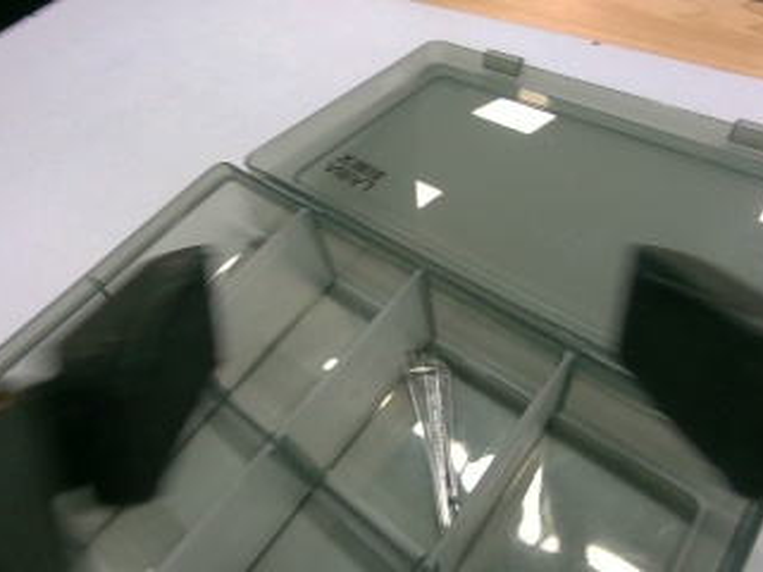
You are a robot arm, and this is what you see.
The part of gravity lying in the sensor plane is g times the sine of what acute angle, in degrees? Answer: 35 degrees
